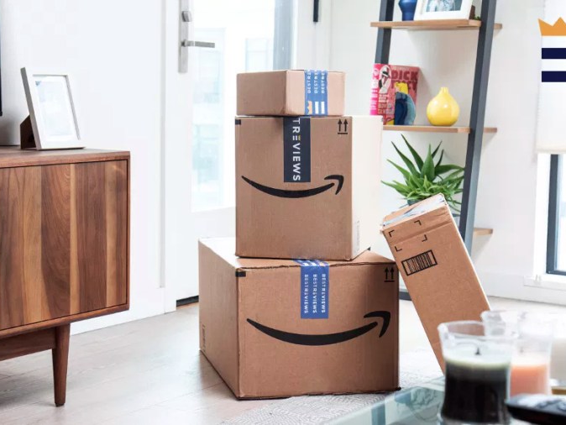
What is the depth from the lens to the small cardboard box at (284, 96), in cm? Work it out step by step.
Edges: (235, 92), (344, 92)
Physical size across the line of sight ~ 29.6 cm
Apparent size = 344 - 235 = 109 px
Focal length ~ 900 px
Depth = focal length * physical size / apparent size = 900 * 29.6 / 109 = 244.4 cm
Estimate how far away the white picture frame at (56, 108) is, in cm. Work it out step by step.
Edges: (21, 68), (82, 147)
Physical size across the line of sight ~ 27.5 cm
Apparent size = sqrt((82 - 21)**2 + (147 - 68)**2) = 100 px
Depth = focal length * physical size / apparent size = 900 * 27.5 / 100 = 247.5 cm
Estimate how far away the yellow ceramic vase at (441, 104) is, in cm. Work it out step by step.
Edges: (443, 86), (443, 126)
Physical size across the line of sight ~ 16.8 cm
Apparent size = 126 - 86 = 40 px
Depth = focal length * physical size / apparent size = 900 * 16.8 / 40 = 378.0 cm
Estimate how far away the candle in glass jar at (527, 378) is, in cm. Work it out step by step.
Edges: (530, 355), (530, 394)
Physical size across the line of sight ~ 5.3 cm
Apparent size = 394 - 355 = 39 px
Depth = focal length * physical size / apparent size = 900 * 5.3 / 39 = 122.3 cm
